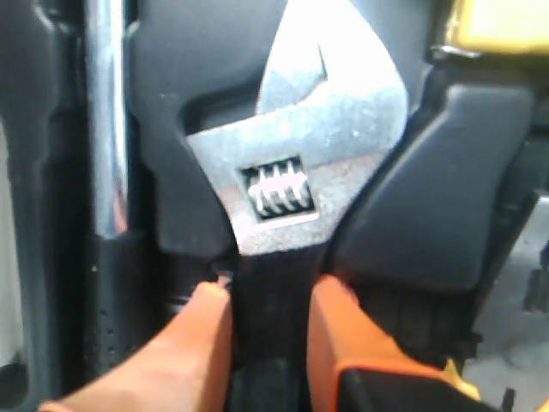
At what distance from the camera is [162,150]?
0.10m

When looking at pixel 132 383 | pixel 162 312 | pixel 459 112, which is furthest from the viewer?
pixel 162 312

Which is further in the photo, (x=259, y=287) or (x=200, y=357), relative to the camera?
(x=259, y=287)

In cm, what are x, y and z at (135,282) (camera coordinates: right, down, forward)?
(-3.8, 2.6, 11.7)

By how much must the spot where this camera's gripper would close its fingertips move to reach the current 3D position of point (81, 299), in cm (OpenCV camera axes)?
(-5.5, 0.0, 0.3)

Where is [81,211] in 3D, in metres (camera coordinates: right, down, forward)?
(-0.052, 0.006, 0.116)

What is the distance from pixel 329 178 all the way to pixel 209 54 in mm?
39

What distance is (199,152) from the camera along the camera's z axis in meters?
0.10

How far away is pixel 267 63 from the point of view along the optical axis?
0.308 feet

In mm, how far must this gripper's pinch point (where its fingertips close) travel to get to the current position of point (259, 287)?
14

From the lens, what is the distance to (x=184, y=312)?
0.09 meters

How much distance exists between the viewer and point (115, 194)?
10.9 centimetres

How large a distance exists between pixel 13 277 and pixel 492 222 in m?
0.15

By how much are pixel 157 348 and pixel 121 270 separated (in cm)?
4.2

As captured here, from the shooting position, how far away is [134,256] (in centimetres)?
11.5

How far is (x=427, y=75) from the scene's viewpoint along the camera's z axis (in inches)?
3.58

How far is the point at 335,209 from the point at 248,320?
1.52 inches

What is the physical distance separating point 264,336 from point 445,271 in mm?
48

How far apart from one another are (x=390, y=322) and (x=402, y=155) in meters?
0.04

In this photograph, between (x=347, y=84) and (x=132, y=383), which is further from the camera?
(x=347, y=84)

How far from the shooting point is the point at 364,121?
0.09 m

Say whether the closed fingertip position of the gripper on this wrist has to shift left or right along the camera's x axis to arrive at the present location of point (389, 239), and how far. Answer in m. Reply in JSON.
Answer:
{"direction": "right", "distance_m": 0.027}

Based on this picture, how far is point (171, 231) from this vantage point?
0.11m

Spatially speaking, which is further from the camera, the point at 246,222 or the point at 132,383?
the point at 246,222

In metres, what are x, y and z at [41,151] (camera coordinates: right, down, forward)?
(-0.058, -0.009, 0.107)

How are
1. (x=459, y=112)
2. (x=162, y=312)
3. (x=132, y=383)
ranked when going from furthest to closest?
(x=162, y=312) > (x=459, y=112) > (x=132, y=383)
